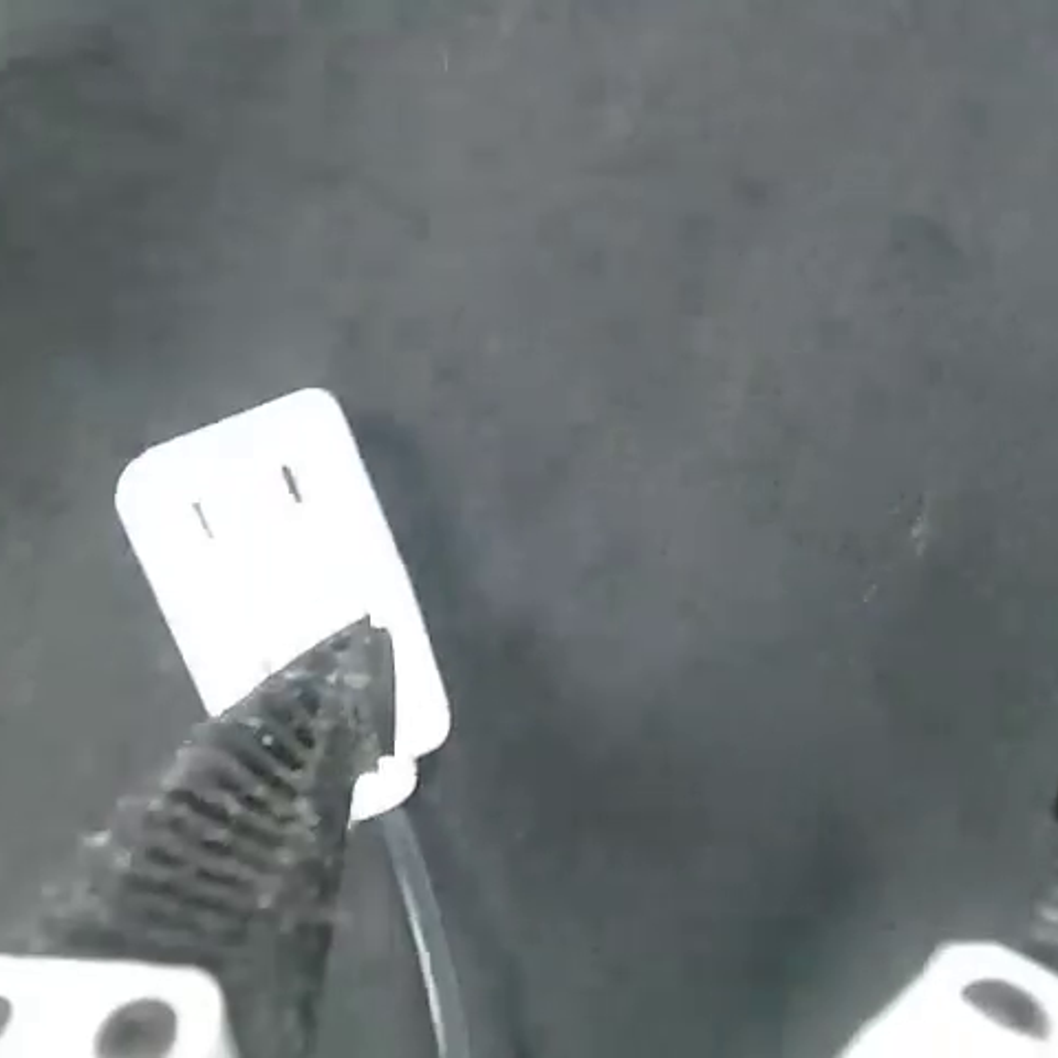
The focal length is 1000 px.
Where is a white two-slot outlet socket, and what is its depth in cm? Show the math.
Position in the image: (270, 541)
Edge pixels: (186, 662), (409, 573)
Span in pixels = √((409 - 186)² + (662 - 573)²) = 240 px
Actual span ≈ 3.5 cm
Depth = focal length · actual span / span in pixels = 1000 · 3.5 / 240 = 14.6 cm
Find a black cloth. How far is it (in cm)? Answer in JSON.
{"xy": [785, 329], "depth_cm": 15.9}
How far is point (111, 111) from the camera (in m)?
0.14
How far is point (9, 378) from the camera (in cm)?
14.1
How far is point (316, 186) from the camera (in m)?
0.14
